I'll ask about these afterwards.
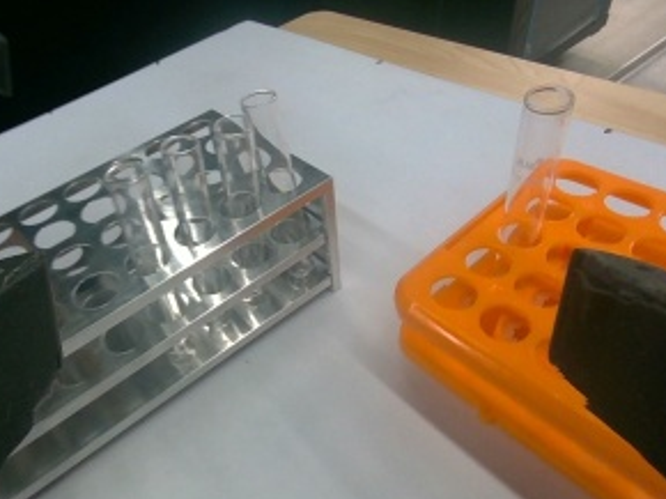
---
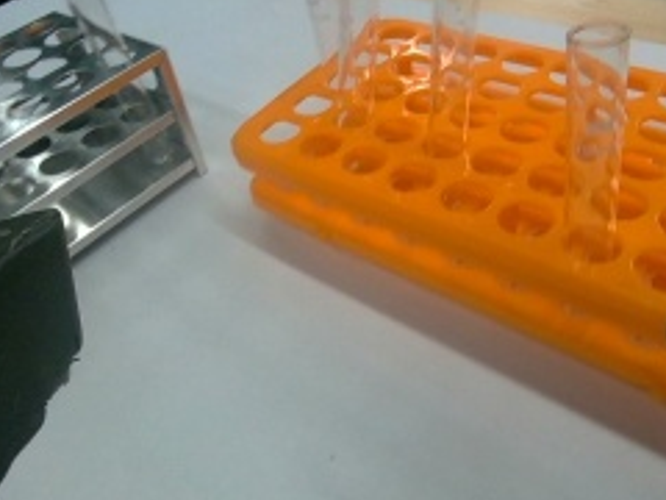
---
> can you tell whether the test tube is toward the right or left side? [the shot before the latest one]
Right
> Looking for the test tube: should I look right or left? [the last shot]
Right
